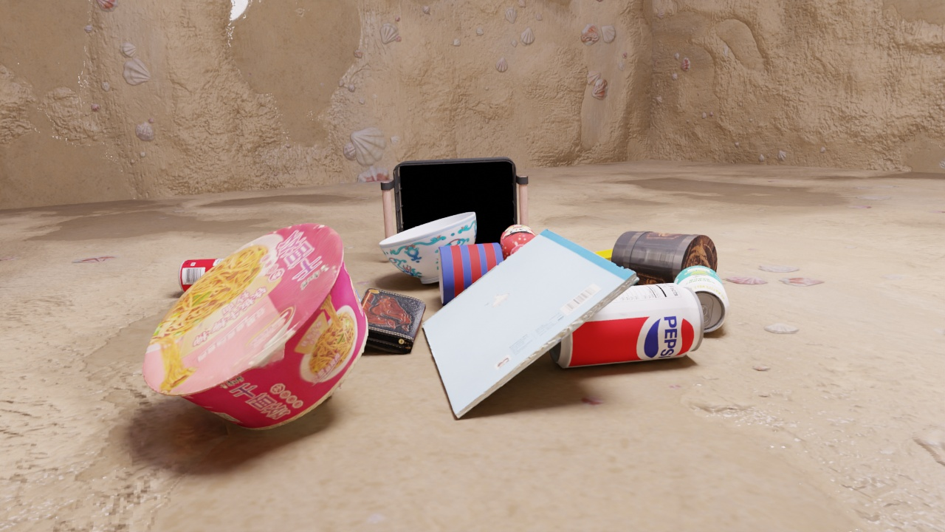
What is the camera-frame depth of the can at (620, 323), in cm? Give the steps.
Edges: (550, 351), (703, 337)
Physical size parallel to the image plane ≈ 14.3 cm
Apparent size = √((703 - 550)² + (351 - 337)²) = 154 px
Focal length ≈ 680 px
Distance from the camera = focal length · physical size / apparent size = 680 · 14.3 / 154 = 63.1 cm
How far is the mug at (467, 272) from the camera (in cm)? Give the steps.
Edges: (439, 258), (503, 258)
Physical size parallel to the image plane ≈ 8.3 cm
Apparent size = 503 - 439 = 64 px
Distance from the camera = focal length · physical size / apparent size = 680 · 8.3 / 64 = 88.2 cm
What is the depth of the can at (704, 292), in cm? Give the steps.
Edges: (687, 267), (722, 325)
Physical size parallel to the image plane ≈ 7.3 cm
Apparent size = √((722 - 687)² + (325 - 267)²) = 68 px
Distance from the camera = focal length · physical size / apparent size = 680 · 7.3 / 68 = 73.0 cm
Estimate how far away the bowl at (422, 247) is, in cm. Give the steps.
Edges: (382, 252), (476, 220)
Physical size parallel to the image plane ≈ 14.3 cm
Apparent size = √((476 - 382)² + (252 - 220)²) = 99 px
Distance from the camera = focal length · physical size / apparent size = 680 · 14.3 / 99 = 98.2 cm
